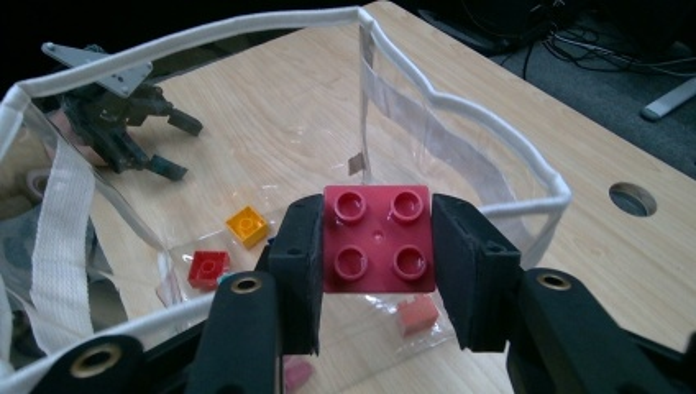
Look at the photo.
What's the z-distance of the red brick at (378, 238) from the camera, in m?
It's 0.106 m away.

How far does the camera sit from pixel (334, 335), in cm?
Somewhere near 32.1 cm.

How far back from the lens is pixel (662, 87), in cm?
Its depth is about 152.3 cm.

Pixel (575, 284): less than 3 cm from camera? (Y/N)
N.

